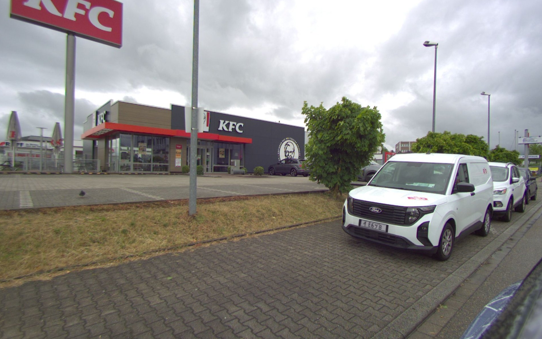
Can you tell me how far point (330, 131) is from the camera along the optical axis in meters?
8.26

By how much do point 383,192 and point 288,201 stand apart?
313cm

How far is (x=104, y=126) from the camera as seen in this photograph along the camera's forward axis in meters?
19.3

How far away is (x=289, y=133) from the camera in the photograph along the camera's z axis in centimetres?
3326

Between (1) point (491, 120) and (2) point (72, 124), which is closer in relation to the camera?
(2) point (72, 124)

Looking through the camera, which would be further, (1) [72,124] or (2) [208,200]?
(1) [72,124]

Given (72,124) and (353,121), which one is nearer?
(353,121)

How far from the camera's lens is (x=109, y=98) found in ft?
73.6

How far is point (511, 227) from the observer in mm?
7183

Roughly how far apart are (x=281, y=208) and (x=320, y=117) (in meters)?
3.53

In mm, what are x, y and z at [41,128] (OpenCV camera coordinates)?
(-14748, -2533, 17981)

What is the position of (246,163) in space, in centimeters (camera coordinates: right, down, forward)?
(-255, -63, 2897)

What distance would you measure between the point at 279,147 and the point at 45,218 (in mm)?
28300

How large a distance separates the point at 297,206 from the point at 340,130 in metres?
2.35

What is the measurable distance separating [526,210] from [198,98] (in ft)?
38.2

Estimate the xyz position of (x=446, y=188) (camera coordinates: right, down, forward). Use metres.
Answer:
(3.02, 0.31, 4.90)

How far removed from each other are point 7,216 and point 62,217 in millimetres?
685

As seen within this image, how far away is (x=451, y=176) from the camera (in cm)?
513

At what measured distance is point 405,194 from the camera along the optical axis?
4.77 metres

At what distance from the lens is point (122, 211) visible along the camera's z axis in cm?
519

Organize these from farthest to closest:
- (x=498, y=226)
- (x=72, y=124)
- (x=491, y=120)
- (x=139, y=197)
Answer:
(x=491, y=120) > (x=72, y=124) > (x=498, y=226) > (x=139, y=197)

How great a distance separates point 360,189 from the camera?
545cm

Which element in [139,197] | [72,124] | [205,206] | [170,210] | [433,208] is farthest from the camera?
[72,124]
